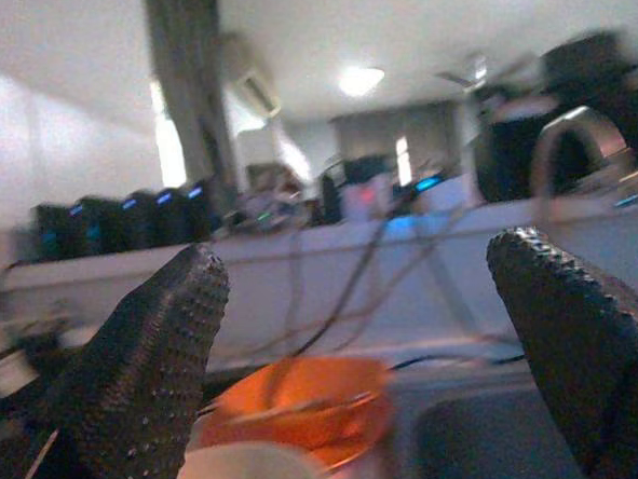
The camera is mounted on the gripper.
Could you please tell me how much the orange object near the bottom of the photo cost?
I'm sorry, but I can't tell the price of the orange object from a photo.
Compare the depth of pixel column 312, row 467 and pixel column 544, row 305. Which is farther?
pixel column 312, row 467
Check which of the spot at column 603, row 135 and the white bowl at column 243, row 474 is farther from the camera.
the spot at column 603, row 135
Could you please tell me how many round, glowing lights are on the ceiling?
There is one round, glowing light on the ceiling.
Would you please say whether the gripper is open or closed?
The gripper is open.
